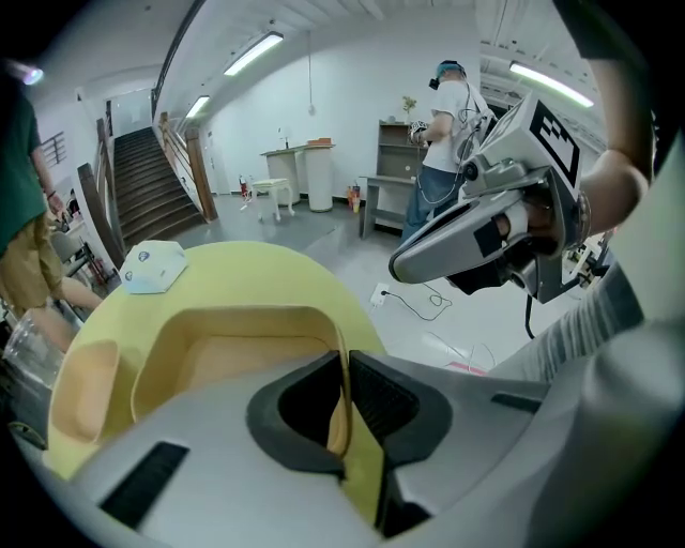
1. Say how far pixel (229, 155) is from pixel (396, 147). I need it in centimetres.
roughly 349.2 cm
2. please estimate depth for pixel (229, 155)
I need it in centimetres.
roughly 259.2 cm
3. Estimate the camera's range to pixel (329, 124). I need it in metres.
roughly 1.570 m
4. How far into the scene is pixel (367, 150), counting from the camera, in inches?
roughly 61.8 in
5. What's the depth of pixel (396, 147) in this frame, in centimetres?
roughly 135.4 cm
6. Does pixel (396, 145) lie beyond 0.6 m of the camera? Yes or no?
yes
